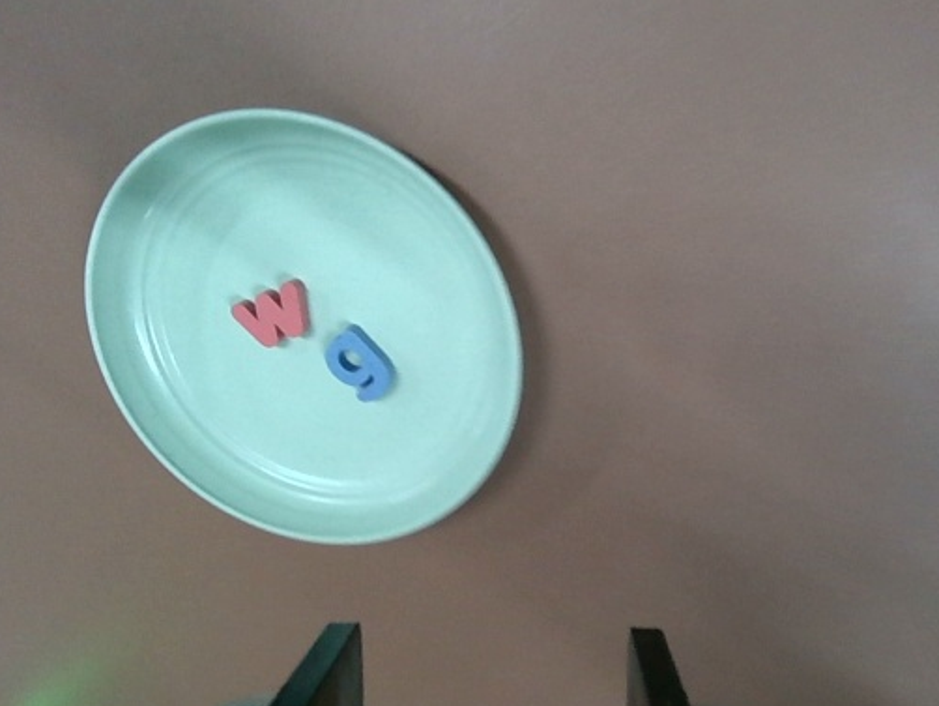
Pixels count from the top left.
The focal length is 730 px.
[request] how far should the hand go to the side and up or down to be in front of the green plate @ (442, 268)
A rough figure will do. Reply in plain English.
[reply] 0.03 m to the left and 0.11 m up, then it's aligned.
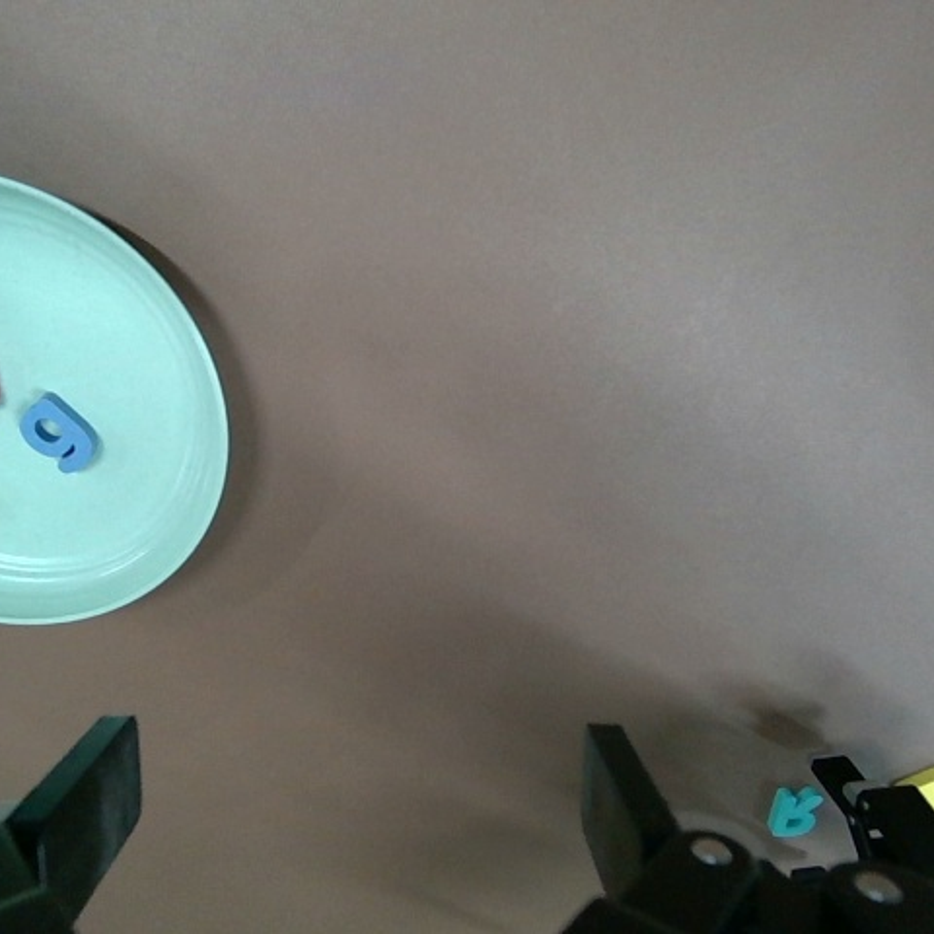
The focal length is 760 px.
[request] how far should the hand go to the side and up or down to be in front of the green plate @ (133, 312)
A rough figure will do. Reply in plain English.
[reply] 0.11 m to the left and 0.12 m up, then it's aligned.
